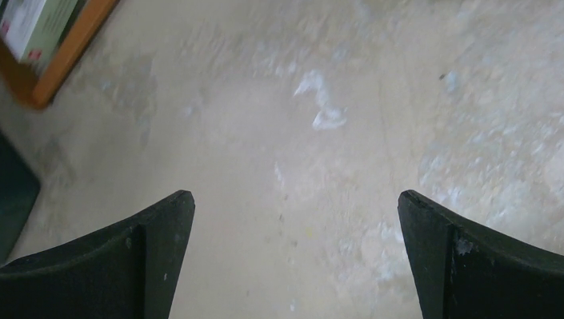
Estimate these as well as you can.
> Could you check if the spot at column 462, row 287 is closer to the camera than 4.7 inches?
Yes.
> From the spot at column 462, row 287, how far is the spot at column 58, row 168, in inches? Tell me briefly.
Just about 23.2 inches.
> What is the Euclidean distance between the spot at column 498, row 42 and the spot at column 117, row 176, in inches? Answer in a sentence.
It's about 18.4 inches.
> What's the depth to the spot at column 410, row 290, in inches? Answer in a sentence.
Its depth is about 13.1 inches.
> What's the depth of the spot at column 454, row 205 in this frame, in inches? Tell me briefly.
Roughly 11.8 inches.
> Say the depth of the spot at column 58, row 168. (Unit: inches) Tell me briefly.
21.1 inches.
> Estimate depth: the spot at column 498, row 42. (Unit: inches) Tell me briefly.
About 10.2 inches from the camera.
